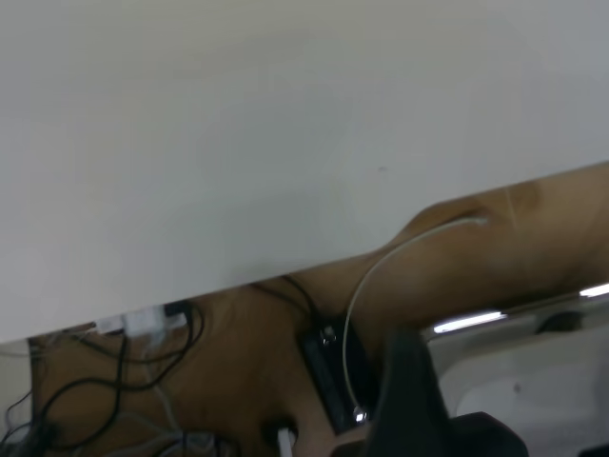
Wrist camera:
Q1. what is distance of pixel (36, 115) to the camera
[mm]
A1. 475 mm

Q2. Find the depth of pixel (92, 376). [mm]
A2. 1435 mm

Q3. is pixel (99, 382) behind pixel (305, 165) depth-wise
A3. Yes

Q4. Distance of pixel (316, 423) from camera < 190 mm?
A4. Yes

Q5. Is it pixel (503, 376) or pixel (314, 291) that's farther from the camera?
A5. Pixel (314, 291)

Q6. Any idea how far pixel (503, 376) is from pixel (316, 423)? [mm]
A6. 917 mm

